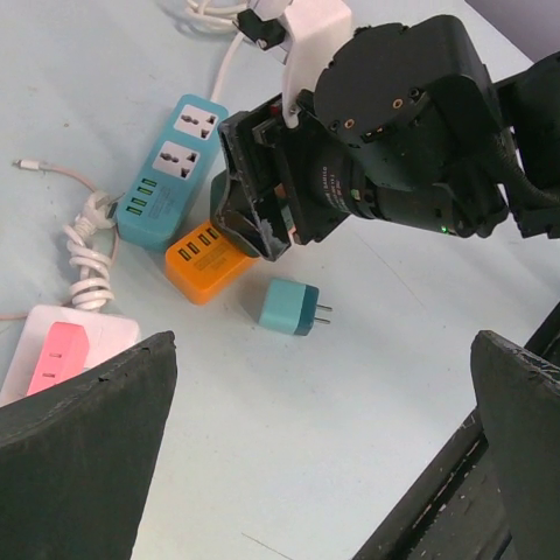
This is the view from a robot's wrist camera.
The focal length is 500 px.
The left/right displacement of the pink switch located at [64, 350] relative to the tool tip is 0.161 m to the left.
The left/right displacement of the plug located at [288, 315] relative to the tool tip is 0.031 m to the left.
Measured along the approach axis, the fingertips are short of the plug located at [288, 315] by 0.170 m.
